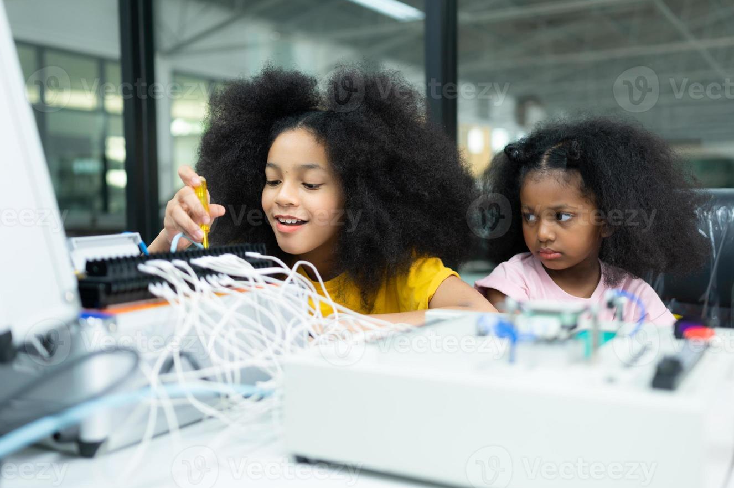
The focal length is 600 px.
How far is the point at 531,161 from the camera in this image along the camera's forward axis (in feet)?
4.24

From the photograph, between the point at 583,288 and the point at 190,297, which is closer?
the point at 190,297

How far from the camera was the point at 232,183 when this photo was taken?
1299 mm

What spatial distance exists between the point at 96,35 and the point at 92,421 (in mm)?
5996

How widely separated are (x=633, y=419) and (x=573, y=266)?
3.21ft

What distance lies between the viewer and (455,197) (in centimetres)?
123

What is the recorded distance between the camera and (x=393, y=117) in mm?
1196

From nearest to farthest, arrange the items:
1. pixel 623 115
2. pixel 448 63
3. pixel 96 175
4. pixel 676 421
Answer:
pixel 676 421 → pixel 623 115 → pixel 448 63 → pixel 96 175

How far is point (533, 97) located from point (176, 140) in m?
6.55

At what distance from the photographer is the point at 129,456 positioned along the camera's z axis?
1.81 feet

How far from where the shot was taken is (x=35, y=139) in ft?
1.64

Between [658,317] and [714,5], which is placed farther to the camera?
[714,5]

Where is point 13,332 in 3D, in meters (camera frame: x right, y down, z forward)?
(-0.27, 0.07, 0.46)

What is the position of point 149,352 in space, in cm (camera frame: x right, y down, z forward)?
(-20, 10, 56)

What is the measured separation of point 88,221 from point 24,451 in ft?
17.0

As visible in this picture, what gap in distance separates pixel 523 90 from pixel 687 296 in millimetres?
9141

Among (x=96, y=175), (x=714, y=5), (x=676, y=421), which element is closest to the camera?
(x=676, y=421)

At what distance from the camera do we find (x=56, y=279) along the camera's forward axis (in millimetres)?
513

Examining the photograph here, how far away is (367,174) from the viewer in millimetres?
1160

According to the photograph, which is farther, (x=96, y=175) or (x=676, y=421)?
(x=96, y=175)

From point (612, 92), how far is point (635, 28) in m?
2.00

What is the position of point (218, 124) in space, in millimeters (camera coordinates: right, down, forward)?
(-323, -261, 1316)

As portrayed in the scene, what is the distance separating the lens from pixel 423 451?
0.48m
